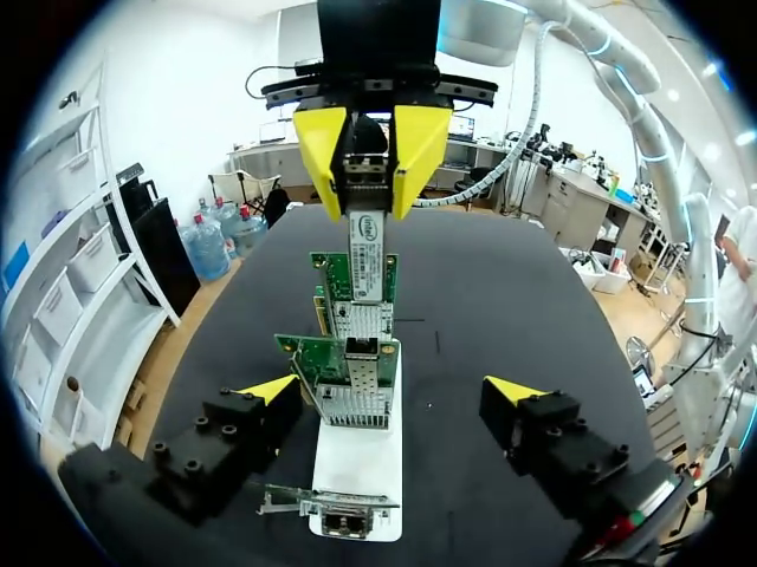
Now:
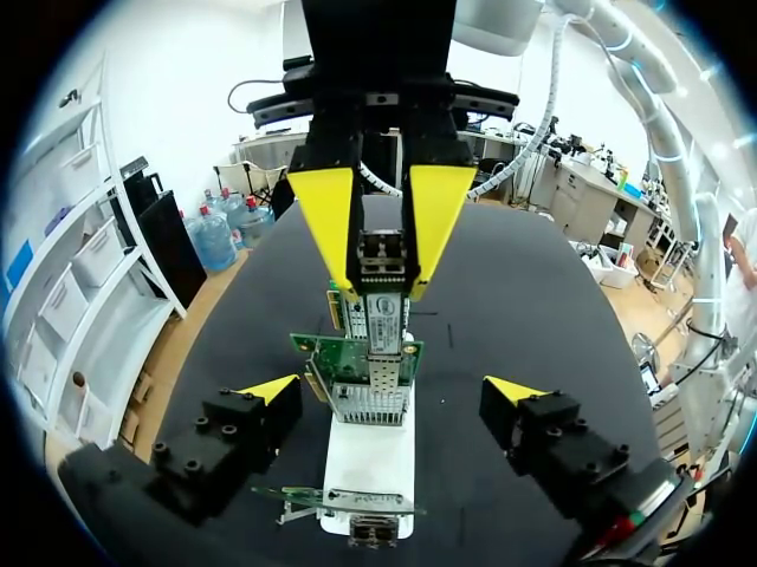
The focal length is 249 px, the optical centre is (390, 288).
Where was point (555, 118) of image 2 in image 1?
[546, 126]
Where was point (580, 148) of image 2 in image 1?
[571, 155]
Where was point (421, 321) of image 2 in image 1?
[408, 328]
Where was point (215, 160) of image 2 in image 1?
[210, 168]
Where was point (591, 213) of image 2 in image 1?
[583, 219]
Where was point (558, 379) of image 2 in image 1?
[548, 383]
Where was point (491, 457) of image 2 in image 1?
[479, 461]
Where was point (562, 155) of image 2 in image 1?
[553, 162]
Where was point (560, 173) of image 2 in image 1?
[551, 180]
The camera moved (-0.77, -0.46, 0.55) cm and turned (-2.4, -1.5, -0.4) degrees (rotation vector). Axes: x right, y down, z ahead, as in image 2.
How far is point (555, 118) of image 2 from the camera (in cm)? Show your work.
In image 1: (546, 126)
Lens distortion: too large to triangulate
Depth by eye ~ 140.4 cm
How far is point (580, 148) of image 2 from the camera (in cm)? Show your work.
In image 1: (571, 155)
Lens distortion: too large to triangulate
Depth by eye ~ 132.4 cm
